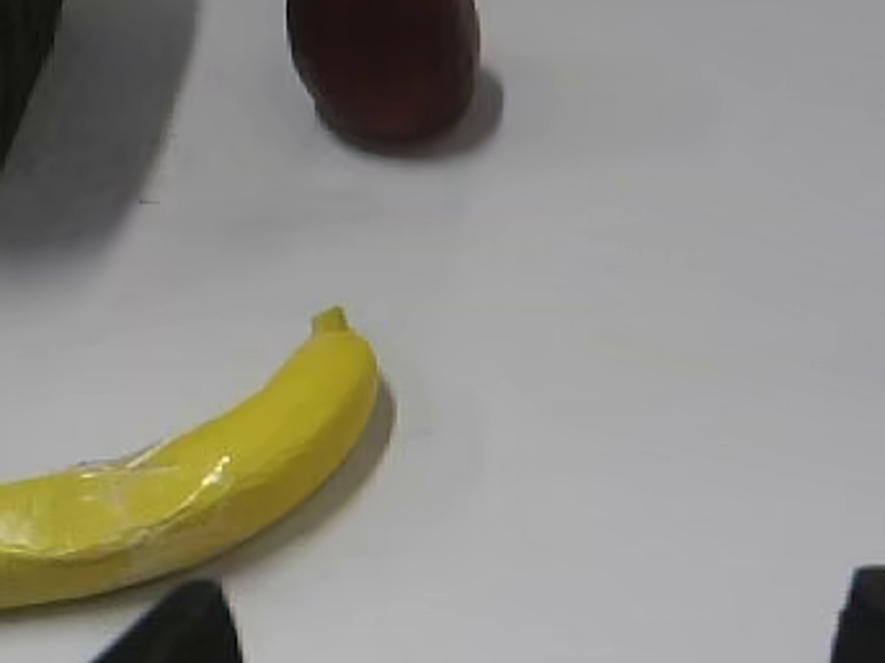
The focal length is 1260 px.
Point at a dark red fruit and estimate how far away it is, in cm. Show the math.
Location: (385, 21)
Endpoints: (287, 25), (478, 25)
Size in the image = 478 - 287 = 191 px
Physical size ≈ 7.1 cm
Depth = focal length * physical size / size in the image = 1260 * 7.1 / 191 = 46.8 cm
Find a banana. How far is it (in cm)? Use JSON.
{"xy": [91, 504], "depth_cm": 36.0}
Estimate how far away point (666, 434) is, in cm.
41.9
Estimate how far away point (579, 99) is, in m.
0.520
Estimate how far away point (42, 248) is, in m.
0.456
